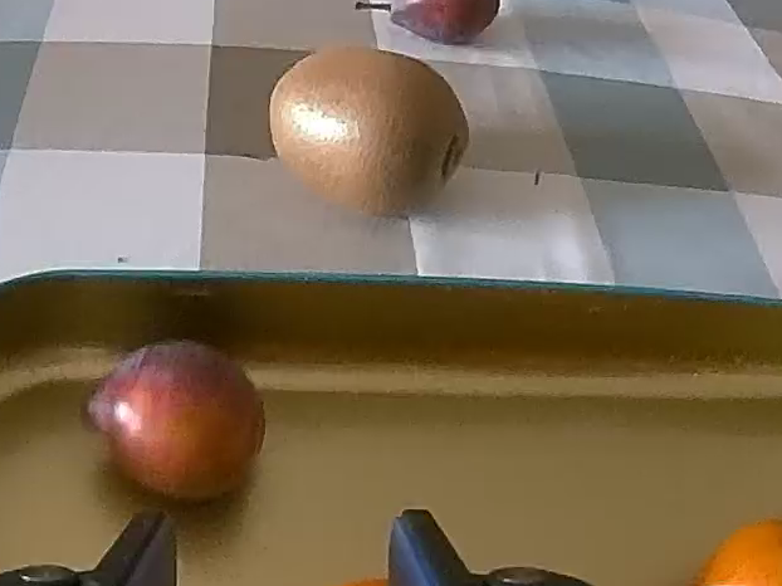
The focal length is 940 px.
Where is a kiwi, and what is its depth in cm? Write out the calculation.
Location: (366, 128)
Endpoints: (271, 99), (462, 158)
Span in pixels = sqrt((462 - 271)^2 + (158 - 99)^2) = 200 px
Physical span: about 5.9 cm
Distance = focal length * physical span / span in pixels = 940 * 5.9 / 200 = 27.7 cm
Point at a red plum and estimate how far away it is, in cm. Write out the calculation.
Location: (180, 418)
Endpoints: (143, 347), (222, 499)
Span in pixels = sqrt((222 - 143)^2 + (499 - 347)^2) = 171 px
Physical span: about 3.9 cm
Distance = focal length * physical span / span in pixels = 940 * 3.9 / 171 = 21.4 cm
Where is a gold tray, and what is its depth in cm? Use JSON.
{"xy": [533, 308], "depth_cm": 23.8}
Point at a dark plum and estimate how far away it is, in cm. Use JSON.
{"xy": [449, 0], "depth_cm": 34.2}
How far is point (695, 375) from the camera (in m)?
0.254
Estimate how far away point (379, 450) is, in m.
0.236
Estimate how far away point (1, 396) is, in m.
0.230
